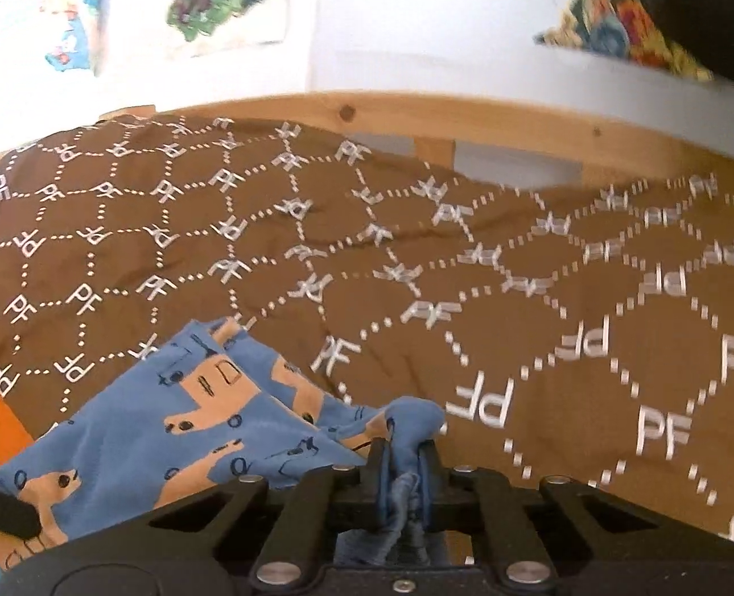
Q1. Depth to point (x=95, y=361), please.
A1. Around 29.2cm.

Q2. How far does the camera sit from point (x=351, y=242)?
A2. Around 39.7cm.

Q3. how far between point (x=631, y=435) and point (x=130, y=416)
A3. Around 25.2cm.

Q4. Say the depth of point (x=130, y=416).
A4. Around 18.2cm.

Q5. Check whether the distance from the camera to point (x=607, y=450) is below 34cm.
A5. Yes.

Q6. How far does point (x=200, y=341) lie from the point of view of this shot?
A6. Around 25.5cm.

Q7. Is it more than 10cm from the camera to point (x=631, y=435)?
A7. Yes.

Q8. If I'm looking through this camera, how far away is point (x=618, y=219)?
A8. Around 32.3cm.

